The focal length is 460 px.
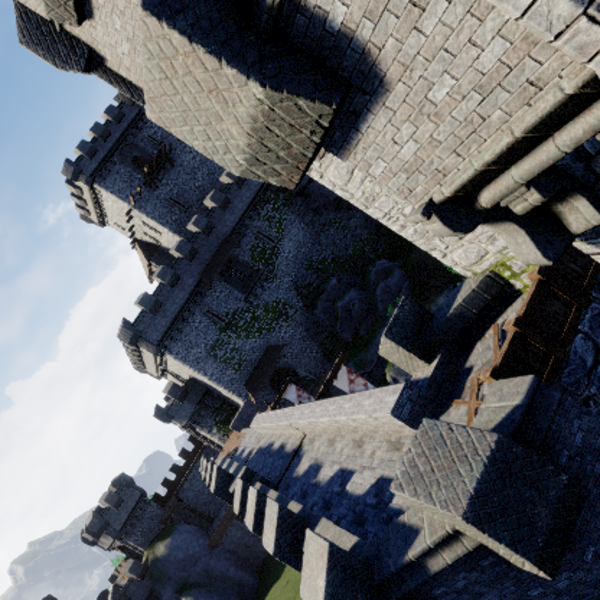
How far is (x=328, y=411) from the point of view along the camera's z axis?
647 inches

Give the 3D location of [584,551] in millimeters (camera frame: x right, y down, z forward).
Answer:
(4279, 3867, 7227)

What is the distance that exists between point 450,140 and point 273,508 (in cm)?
1058

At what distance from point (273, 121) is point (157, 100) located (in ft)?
4.31

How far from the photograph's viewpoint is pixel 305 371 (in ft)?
140

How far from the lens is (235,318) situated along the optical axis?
42.3m

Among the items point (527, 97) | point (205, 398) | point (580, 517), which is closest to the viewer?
point (527, 97)

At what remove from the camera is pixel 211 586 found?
40.5m

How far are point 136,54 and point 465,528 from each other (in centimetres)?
1150

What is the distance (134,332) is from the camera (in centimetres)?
3852

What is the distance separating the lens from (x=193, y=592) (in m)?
39.9

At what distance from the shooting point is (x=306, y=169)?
5091mm

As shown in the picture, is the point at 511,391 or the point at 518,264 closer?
the point at 511,391

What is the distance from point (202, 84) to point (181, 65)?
23 centimetres

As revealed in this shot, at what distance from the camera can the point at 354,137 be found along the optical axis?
4.78 m

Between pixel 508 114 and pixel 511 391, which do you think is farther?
pixel 511 391

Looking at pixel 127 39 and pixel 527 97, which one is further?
pixel 127 39

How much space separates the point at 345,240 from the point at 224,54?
143ft

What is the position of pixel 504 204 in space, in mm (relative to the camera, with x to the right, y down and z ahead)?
(1852, -847, 4758)

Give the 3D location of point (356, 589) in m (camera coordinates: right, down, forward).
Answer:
(1.00, 5.14, 7.79)

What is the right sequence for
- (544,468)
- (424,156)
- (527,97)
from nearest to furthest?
(527,97), (424,156), (544,468)

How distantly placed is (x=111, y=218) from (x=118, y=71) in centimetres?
4629

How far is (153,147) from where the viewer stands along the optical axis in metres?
50.9
